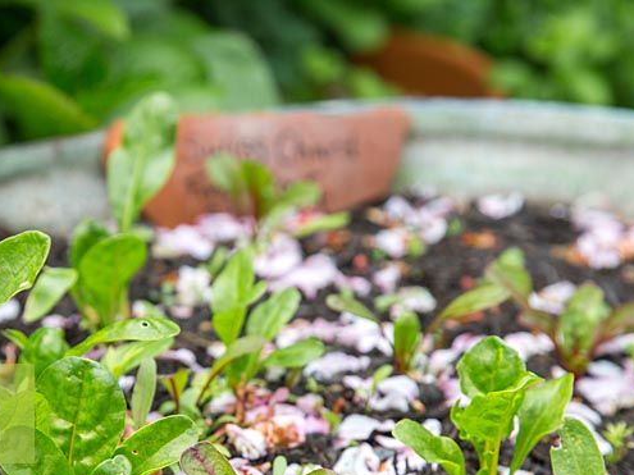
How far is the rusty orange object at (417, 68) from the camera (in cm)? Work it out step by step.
Opposite edges: (354, 55), (491, 74)
True size ≈ 15.8 cm
Apparent size = √((491 - 354)² + (74 - 55)²) = 138 px
Focal length ≈ 2690 px
Depth = focal length × true size / apparent size = 2690 × 15.8 / 138 = 308.0 cm
